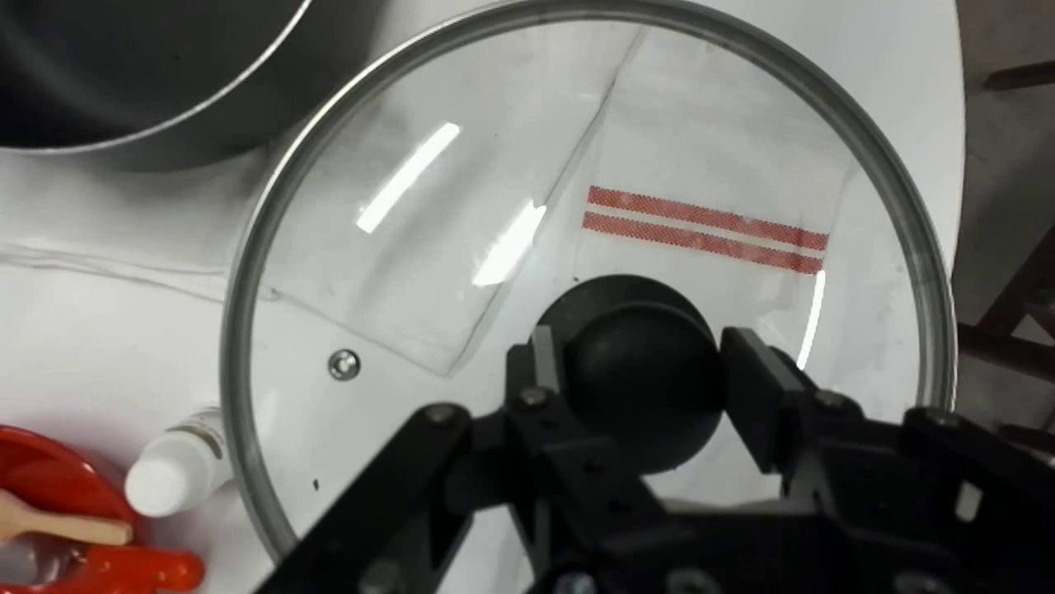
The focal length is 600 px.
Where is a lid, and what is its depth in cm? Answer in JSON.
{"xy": [580, 141], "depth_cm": 33.5}
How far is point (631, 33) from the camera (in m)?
0.22
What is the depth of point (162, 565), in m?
0.31
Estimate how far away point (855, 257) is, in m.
0.35
